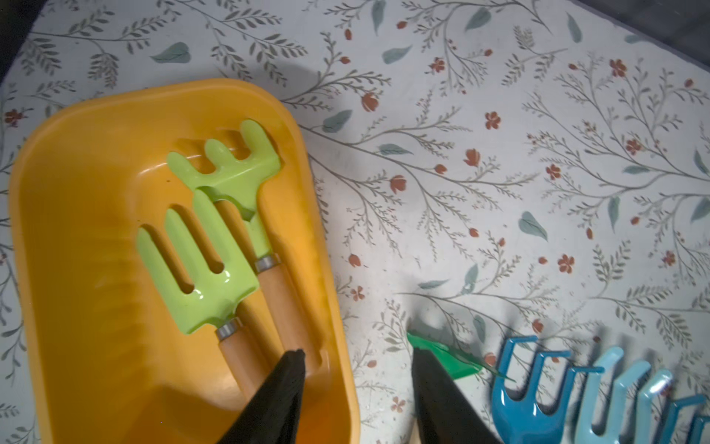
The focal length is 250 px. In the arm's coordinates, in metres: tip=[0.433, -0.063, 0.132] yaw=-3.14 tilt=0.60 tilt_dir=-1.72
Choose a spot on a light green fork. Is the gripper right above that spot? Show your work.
Light green fork: pixel (191, 265)
Where the gripper would land: (344, 324)
Offset right in the image ~ -0.117 m
Offset up in the image ~ 0.030 m
Image right, in the arm's axes = (cos(yaw), sin(yaw)) = (cos(-3.14), sin(-3.14)) = (-1.000, -0.002)
Image up, in the arm's axes = (-sin(yaw), cos(yaw)) = (0.002, -1.000)
Move = offset right * image right + offset up * image up = -0.117 * (-1.000, -0.002) + 0.030 * (0.002, -1.000) = (0.117, -0.030) m
Goal = tip + move = (0.433, -0.063) + (0.117, -0.030) = (0.550, -0.093) m
Length of the move = sqrt(0.117**2 + (-0.030)**2) = 0.121 m
Lined up (within 0.02 m)? 0.121 >= 0.02, so no
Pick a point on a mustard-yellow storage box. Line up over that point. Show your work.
Mustard-yellow storage box: pixel (76, 230)
Where the gripper would land: (344, 324)
Offset right in the image ~ -0.171 m
Offset up in the image ~ 0.052 m
Image right, in the arm's axes = (cos(yaw), sin(yaw)) = (cos(-3.14), sin(-3.14)) = (-1.000, -0.002)
Image up, in the arm's axes = (-sin(yaw), cos(yaw)) = (0.002, -1.000)
Move = offset right * image right + offset up * image up = -0.171 * (-1.000, -0.002) + 0.052 * (0.002, -1.000) = (0.171, -0.052) m
Goal = tip + move = (0.433, -0.063) + (0.171, -0.052) = (0.604, -0.115) m
Length of the move = sqrt(0.171**2 + (-0.052)**2) = 0.179 m
Lined up before the move (within 0.02 m)? 0.179 >= 0.02, so no
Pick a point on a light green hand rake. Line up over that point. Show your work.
Light green hand rake: pixel (234, 164)
Where the gripper would land: (344, 324)
Offset right in the image ~ -0.084 m
Offset up in the image ~ 0.103 m
Image right, in the arm's axes = (cos(yaw), sin(yaw)) = (cos(-3.14), sin(-3.14)) = (-1.000, -0.002)
Image up, in the arm's axes = (-sin(yaw), cos(yaw)) = (0.002, -1.000)
Move = offset right * image right + offset up * image up = -0.084 * (-1.000, -0.002) + 0.103 * (0.002, -1.000) = (0.084, -0.103) m
Goal = tip + move = (0.433, -0.063) + (0.084, -0.103) = (0.517, -0.166) m
Length of the move = sqrt(0.084**2 + (-0.103)**2) = 0.133 m
Lined up before the move (within 0.02 m)? 0.133 >= 0.02, so no
